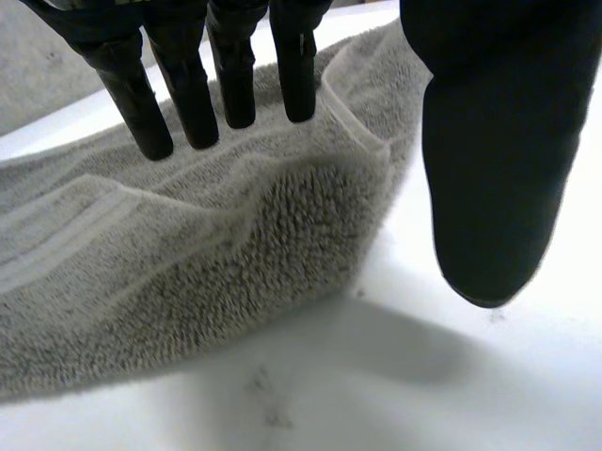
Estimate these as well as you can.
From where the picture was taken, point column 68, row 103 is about 64 cm away.
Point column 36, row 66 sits 59 cm from the camera.
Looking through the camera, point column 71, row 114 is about 59 cm away.
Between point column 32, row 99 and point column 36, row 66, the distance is 5 cm.
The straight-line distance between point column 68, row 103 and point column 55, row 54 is 8 cm.
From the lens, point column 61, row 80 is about 62 cm away.
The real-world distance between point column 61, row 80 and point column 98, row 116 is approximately 15 cm.
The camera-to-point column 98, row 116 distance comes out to 56 cm.
